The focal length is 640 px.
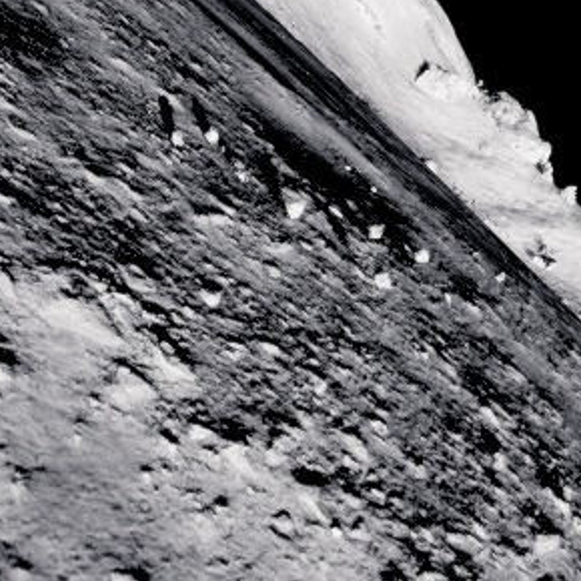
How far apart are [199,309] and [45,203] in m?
0.33

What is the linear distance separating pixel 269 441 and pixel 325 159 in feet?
6.03

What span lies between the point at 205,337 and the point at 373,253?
1.23 meters

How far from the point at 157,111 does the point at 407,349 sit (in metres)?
0.92

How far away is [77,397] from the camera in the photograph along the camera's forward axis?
829mm

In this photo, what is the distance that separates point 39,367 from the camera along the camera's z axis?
82 cm

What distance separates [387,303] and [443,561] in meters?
0.95

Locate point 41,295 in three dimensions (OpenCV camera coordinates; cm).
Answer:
(-37, 1, 92)

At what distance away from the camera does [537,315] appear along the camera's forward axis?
3.81 meters

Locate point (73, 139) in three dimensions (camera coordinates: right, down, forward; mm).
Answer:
(-441, -297, 1302)

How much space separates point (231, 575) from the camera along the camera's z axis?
797 millimetres

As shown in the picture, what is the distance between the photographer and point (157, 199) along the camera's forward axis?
4.48ft

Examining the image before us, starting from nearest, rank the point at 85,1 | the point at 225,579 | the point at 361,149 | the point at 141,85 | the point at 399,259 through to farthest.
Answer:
the point at 225,579 → the point at 141,85 → the point at 85,1 → the point at 399,259 → the point at 361,149

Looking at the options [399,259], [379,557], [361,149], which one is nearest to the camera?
[379,557]

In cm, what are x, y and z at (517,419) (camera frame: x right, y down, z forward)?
(70, 43, 215)

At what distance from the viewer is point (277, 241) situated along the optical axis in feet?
5.58

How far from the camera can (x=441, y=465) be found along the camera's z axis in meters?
1.46

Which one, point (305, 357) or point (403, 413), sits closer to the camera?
point (305, 357)

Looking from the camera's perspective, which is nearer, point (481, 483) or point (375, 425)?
point (375, 425)

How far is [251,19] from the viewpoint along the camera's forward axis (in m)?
4.73

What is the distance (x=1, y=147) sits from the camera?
43.8 inches

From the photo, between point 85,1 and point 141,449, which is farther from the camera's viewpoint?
point 85,1

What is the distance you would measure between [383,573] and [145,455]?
46cm
